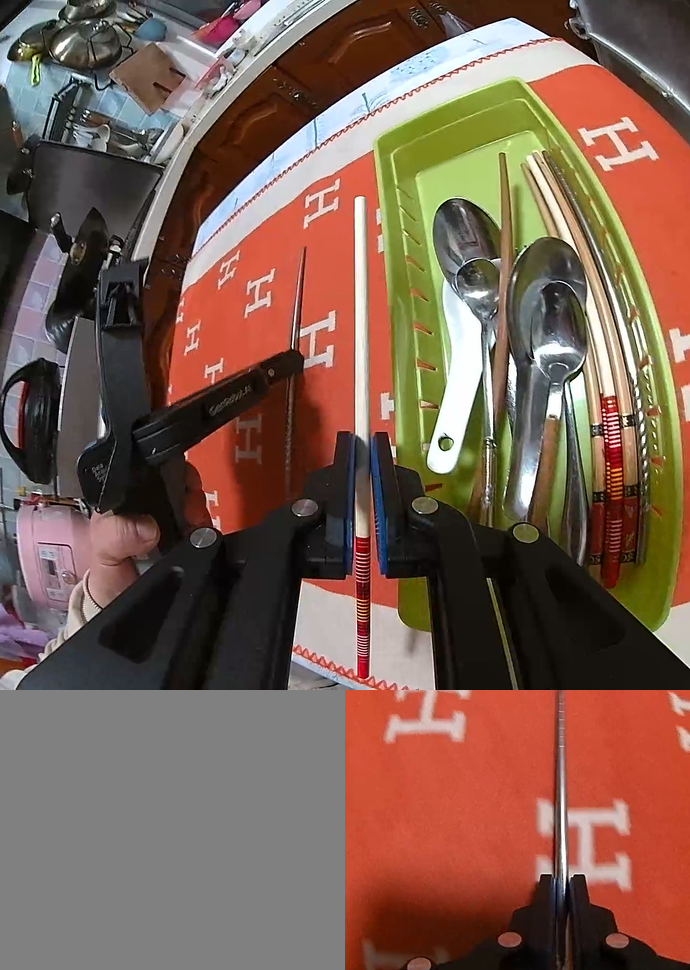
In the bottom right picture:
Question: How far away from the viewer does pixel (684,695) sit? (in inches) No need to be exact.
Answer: Roughly 6 in.

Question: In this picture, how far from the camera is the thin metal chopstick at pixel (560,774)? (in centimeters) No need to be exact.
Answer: 14 cm from the camera.

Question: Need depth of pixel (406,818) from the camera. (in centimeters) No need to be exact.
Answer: The camera is 14 cm from pixel (406,818).

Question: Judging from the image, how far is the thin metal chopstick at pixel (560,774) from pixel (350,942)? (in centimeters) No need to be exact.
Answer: Approximately 14 cm.

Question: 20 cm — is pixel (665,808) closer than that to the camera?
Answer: yes

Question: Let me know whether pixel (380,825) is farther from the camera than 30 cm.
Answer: no

